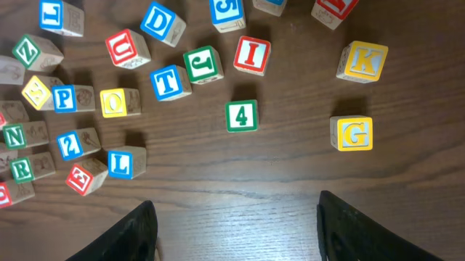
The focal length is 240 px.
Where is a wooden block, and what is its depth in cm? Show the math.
Position in the image: (89, 170)
Edges: (73, 168), (102, 184)
Size in pixels = sqrt((102 - 73)**2 + (184 - 168)**2) = 33 px
True size ~ 4.0 cm
Depth = focal length * true size / size in pixels = 240 * 4.0 / 33 = 29.1 cm
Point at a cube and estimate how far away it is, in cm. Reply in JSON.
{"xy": [163, 25], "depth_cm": 23.5}
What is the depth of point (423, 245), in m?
0.244
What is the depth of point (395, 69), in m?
0.229
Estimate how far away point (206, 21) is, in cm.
25.6
